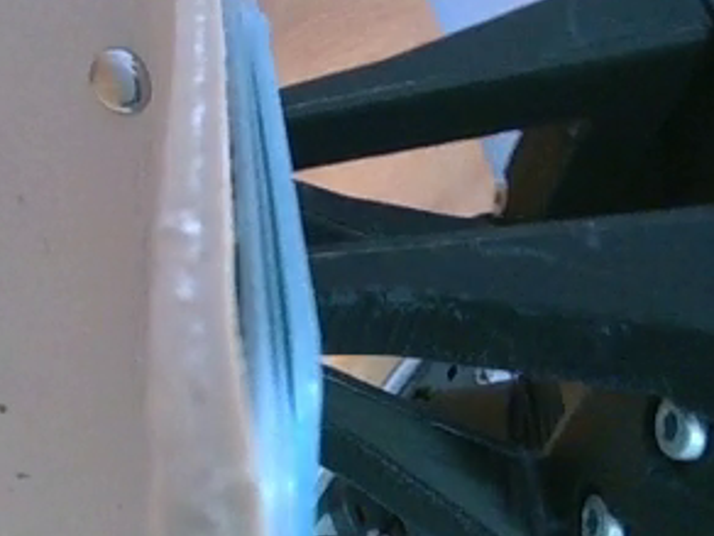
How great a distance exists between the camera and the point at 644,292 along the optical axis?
0.103m

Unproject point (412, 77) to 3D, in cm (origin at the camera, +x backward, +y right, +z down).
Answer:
(-13.3, 0.7, -2.6)

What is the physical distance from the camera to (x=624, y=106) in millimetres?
139

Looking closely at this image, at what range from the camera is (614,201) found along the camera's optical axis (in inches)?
6.02

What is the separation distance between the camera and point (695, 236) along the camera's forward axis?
0.351 ft

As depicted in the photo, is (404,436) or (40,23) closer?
(40,23)

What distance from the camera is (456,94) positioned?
0.133 m

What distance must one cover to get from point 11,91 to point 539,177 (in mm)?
83

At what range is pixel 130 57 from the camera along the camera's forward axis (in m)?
0.095

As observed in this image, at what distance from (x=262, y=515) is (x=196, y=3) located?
47mm

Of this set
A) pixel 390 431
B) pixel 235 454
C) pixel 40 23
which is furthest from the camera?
pixel 390 431

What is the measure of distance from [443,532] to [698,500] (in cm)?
3.4

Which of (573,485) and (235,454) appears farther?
(573,485)

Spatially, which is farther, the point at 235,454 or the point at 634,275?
the point at 634,275

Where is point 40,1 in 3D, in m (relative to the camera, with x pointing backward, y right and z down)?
(-0.098, -0.033, -0.028)

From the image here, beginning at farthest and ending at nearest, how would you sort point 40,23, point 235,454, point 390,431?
1. point 390,431
2. point 40,23
3. point 235,454

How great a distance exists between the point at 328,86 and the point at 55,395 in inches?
2.23

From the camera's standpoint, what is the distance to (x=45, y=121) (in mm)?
104

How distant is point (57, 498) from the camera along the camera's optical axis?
13.5 cm

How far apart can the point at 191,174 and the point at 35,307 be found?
0.051m

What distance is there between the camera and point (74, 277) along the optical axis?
113 mm

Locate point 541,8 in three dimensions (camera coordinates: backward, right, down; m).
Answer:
(-0.139, 0.026, -0.037)

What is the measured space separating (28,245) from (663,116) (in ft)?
0.296
